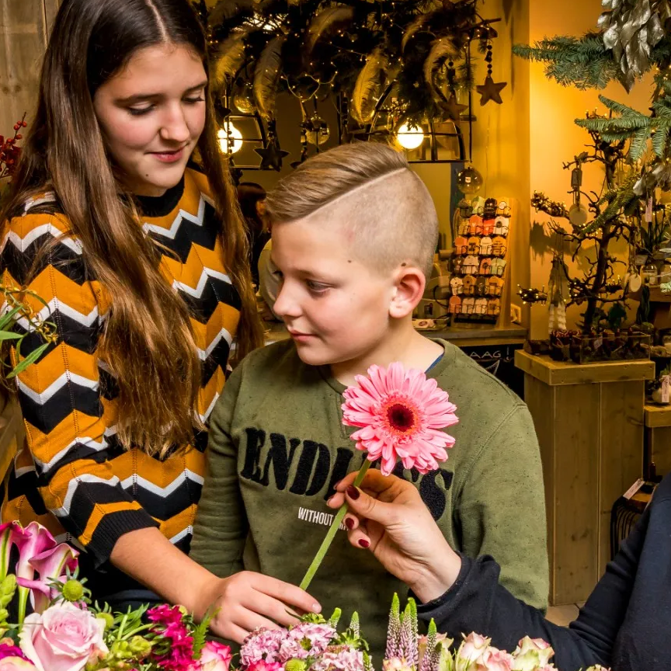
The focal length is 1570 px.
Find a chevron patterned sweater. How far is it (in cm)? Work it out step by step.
Position in the image: (85, 392)
Edge pixels: (92, 589), (140, 199)
Size in the image = √((140 − 92)² + (589 − 199)²) = 393 px
Physical size ≈ 42.0 cm
Depth = focal length × physical size / size in the image = 1570 × 42.0 / 393 = 167.8 cm
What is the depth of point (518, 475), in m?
1.61
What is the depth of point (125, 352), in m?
1.69
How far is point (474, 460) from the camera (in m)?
1.61
